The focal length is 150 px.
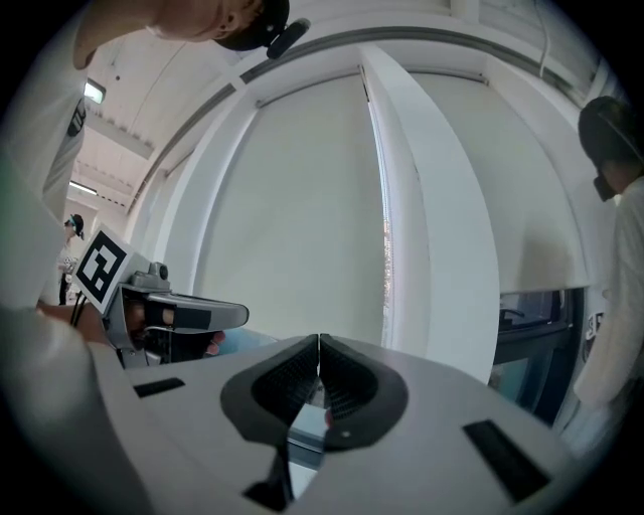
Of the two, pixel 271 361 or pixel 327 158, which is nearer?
pixel 271 361

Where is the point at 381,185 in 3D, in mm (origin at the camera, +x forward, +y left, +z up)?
(377, -165, 203)

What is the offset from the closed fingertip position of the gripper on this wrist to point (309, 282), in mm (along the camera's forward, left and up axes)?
(287, 25, -7)

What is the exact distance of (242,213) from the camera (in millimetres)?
532

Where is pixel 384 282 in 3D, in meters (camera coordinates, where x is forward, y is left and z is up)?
(0.332, -0.145, -0.053)

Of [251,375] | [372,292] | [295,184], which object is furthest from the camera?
[295,184]

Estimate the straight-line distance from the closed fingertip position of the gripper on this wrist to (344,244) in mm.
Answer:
297

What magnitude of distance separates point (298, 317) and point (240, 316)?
262 millimetres

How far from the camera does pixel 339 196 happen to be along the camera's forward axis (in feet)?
1.354

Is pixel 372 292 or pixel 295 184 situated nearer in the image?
pixel 372 292

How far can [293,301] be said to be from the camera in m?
0.398

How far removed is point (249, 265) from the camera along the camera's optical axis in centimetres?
47.1

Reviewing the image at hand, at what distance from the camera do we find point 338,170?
0.432 metres

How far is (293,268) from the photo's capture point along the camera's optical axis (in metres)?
0.416

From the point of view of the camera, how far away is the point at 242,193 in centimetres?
55.9

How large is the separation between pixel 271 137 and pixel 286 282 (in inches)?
27.15

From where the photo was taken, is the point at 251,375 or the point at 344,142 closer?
the point at 251,375

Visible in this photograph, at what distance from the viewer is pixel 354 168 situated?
1.363 ft

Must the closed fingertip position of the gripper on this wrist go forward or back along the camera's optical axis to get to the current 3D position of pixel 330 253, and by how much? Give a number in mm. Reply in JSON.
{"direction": "forward", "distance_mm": 283}

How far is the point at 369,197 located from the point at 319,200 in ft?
0.476

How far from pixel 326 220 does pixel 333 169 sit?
18.2 cm

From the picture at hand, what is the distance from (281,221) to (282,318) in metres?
0.290

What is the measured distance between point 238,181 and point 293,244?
452 millimetres

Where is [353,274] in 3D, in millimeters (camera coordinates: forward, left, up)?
(360, -77, -36)

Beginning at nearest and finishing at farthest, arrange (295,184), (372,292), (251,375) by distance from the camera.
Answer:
(251,375) < (372,292) < (295,184)

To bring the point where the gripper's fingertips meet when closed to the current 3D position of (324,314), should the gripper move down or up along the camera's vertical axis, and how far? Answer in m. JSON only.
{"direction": "down", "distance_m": 0.084}

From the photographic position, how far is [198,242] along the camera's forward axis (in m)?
0.566
